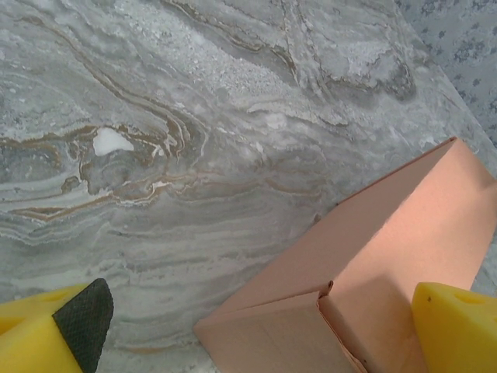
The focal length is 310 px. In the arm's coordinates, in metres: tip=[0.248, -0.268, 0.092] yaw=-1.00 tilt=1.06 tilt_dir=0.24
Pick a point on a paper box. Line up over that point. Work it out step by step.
Paper box: at (327, 308)
Spot straight below the gripper: (178, 324)
Error right in the picture ~ 0.011 m
Error up in the picture ~ -0.003 m
Picture right, in the arm's axes = (cos(yaw), sin(yaw)) = (cos(-1.00), sin(-1.00)) = (0.540, -0.841)
Picture up, in the arm's axes = (-sin(yaw), cos(yaw)) = (0.841, 0.540)
Move = error right * picture right + error up * picture up = 0.011 * (0.540, -0.841) + (-0.003) * (0.841, 0.540) = (0.003, -0.011) m
Target = tip + move = (0.248, -0.268) + (0.003, -0.011) = (0.251, -0.279) m
Distance to move = sqrt(0.003**2 + (-0.011)**2) = 0.011 m
Lined up already (within 0.02 m)? 0.011 < 0.02, so yes
